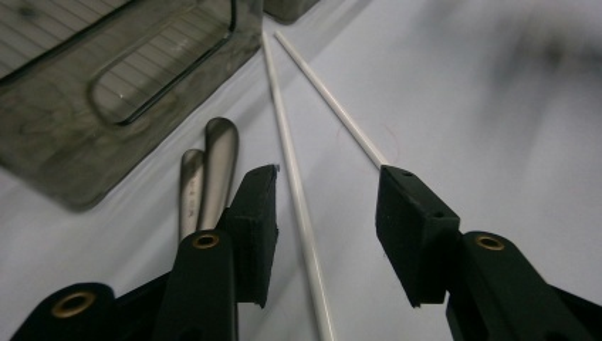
Q: From the camera's point of view, is the surface at (173, 93) or the surface at (503, 105) farther away?
1) the surface at (503, 105) 2) the surface at (173, 93)
A: 1) the surface at (503, 105)
Q: the surface at (338, 81) vs the white chopstick located at (296, 185), which is further away
1) the white chopstick located at (296, 185) 2) the surface at (338, 81)
A: 2) the surface at (338, 81)
Q: How much distance separates the camera from the surface at (225, 40)?
1) 16.6 cm 2) 8.7 cm 3) 4.5 cm
A: 1) 16.6 cm
